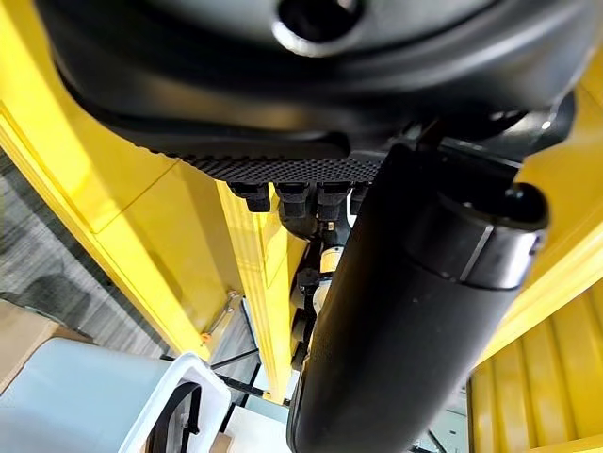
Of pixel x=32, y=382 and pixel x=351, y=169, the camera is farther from pixel x=32, y=382.
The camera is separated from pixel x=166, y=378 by 46 cm.
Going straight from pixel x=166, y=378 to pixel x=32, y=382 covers 26 cm.
